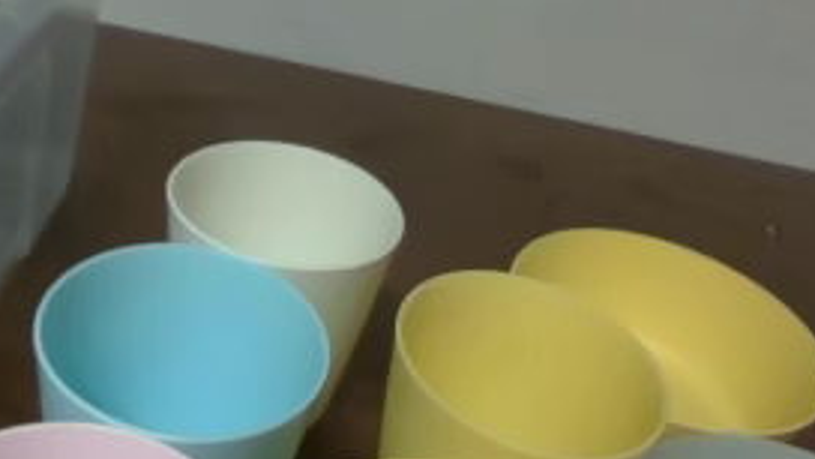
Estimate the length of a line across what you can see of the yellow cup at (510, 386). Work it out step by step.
Actual size ≈ 7.5 cm
Edge pixels: (396, 347), (654, 437)
Size in pixels = √((654 - 396)² + (437 - 347)²) = 273 px
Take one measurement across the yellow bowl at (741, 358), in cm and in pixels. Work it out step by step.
Actual size ≈ 10.7 cm
Edge pixels: (589, 229), (794, 431)
Size in pixels = √((794 - 589)² + (431 - 229)²) = 288 px
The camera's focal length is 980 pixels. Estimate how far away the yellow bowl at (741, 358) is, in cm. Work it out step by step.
Depth = focal length · actual size / size in pixels = 980 · 10.7 / 288 = 36.4 cm
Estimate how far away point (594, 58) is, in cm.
59.2
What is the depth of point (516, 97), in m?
0.61
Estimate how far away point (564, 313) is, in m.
0.30
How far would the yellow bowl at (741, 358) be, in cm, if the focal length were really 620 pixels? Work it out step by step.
Depth = focal length · actual size / size in pixels = 620 · 10.7 / 288 = 23.0 cm
